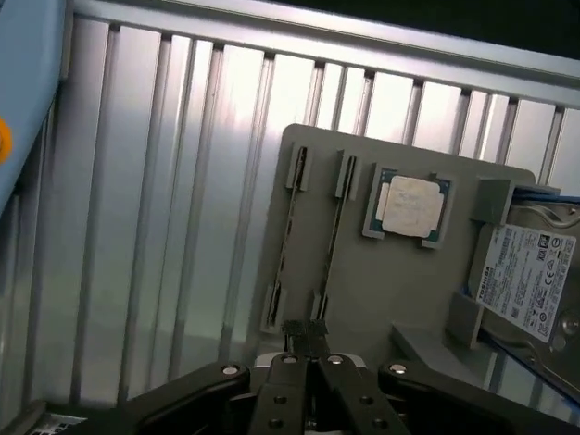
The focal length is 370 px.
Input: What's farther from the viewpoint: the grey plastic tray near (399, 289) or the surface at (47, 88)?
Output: The grey plastic tray near (399, 289).
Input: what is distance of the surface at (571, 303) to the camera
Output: 194 millimeters.
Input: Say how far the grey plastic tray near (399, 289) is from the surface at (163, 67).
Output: 258 millimeters.
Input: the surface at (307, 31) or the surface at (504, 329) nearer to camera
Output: The surface at (504, 329).
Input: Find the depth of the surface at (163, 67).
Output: 284 millimeters.
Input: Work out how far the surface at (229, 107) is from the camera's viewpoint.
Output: 286 millimeters.
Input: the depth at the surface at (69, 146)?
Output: 283 millimeters.
